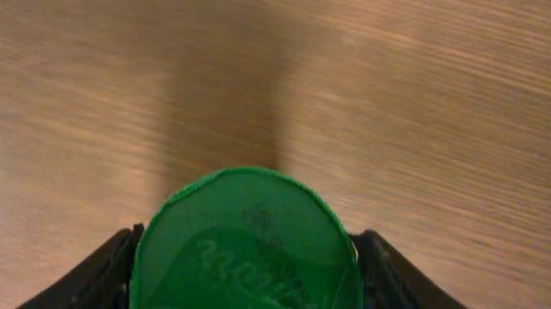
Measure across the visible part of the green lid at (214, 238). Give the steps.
Actual span ≈ 5.5 cm
Endpoints: (141, 238), (349, 238)
Apparent span = 349 − 141 = 208 px
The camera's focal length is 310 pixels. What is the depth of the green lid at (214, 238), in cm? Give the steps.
Distance = focal length × actual span ÷ apparent span = 310 × 5.5 ÷ 208 = 8.2 cm
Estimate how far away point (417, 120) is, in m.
0.169
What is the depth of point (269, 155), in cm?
16.9
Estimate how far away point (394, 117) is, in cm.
16.8
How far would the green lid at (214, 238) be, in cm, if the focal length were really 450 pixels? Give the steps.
Distance = focal length × actual span ÷ apparent span = 450 × 5.5 ÷ 208 = 11.9 cm
